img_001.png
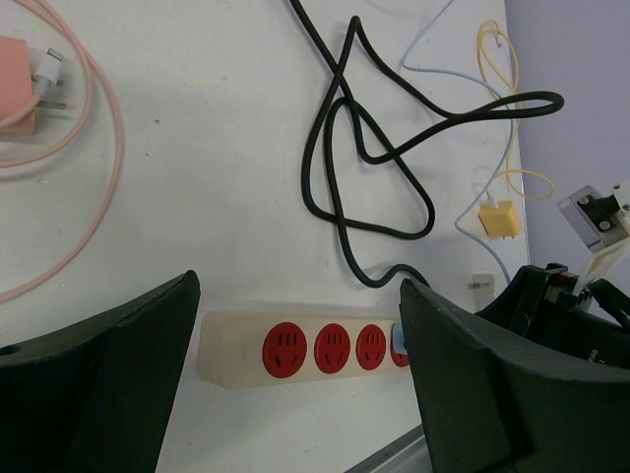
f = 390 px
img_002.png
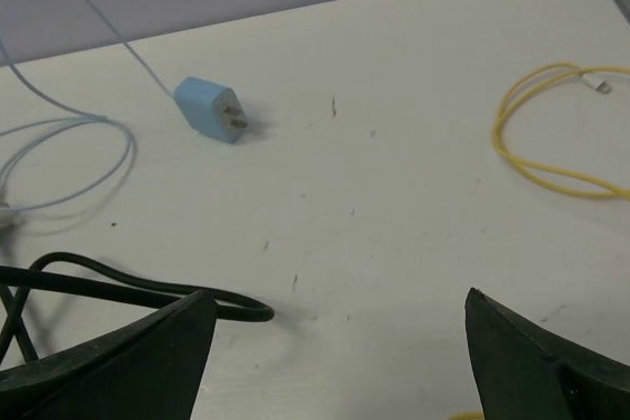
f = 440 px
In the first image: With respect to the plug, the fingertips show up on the left side of the frame.
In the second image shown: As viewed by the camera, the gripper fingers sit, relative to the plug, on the right.
